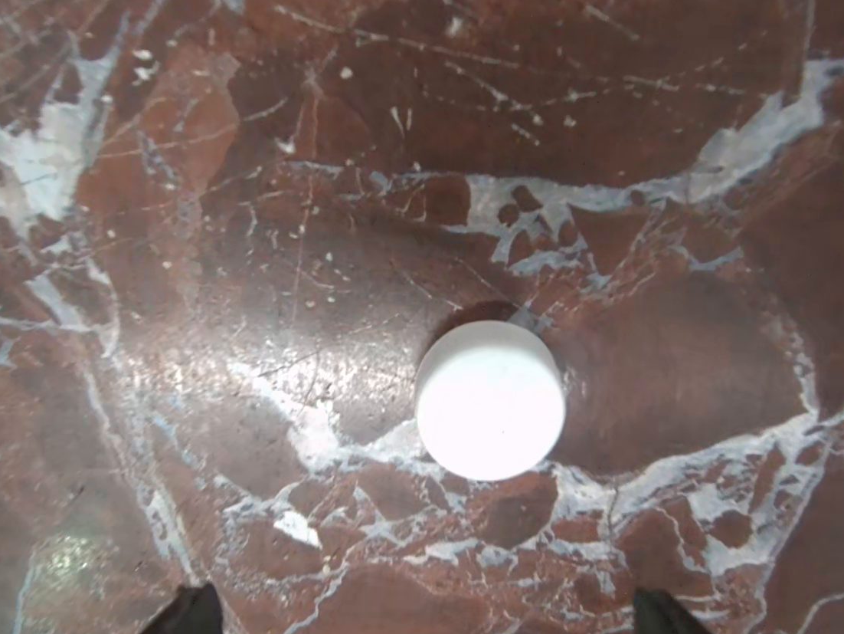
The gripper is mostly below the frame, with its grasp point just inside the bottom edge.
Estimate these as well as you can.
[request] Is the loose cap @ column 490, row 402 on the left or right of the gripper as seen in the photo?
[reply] right
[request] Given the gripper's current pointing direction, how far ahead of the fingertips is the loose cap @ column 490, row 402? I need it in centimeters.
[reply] 4.8 cm
